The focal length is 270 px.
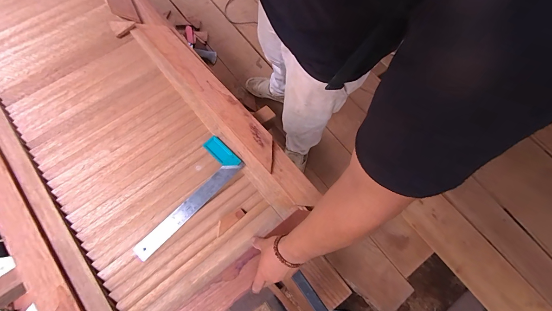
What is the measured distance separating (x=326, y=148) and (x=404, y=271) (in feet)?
1.920

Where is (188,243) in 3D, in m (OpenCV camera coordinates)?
(-0.195, 0.196, 0.589)

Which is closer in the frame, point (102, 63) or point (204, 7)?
point (102, 63)

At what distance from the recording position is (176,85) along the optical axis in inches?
28.58

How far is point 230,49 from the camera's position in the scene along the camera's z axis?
1.409 m

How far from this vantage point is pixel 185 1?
147.0cm

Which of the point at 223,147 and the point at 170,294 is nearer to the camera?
the point at 170,294

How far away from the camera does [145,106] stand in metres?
0.710

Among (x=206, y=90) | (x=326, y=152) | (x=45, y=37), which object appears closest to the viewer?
(x=206, y=90)

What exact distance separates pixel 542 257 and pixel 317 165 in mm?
1039

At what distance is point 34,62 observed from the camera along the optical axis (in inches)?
29.08

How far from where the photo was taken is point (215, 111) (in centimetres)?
67.3

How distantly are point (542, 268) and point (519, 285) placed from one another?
17.4 cm

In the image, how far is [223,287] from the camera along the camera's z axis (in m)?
0.538

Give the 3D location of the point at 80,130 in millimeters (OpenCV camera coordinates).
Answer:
(-494, -63, 673)

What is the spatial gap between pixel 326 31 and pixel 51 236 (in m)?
0.665

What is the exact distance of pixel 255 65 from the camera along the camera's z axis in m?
1.384

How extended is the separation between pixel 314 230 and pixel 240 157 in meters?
0.343

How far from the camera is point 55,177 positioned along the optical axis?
622 millimetres

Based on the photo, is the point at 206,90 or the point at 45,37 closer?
the point at 206,90

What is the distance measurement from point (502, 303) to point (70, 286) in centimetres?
138.2

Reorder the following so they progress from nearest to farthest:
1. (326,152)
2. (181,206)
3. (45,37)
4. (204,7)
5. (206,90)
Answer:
(181,206)
(206,90)
(45,37)
(326,152)
(204,7)

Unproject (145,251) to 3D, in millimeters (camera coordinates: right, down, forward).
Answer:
(-282, 209, 575)
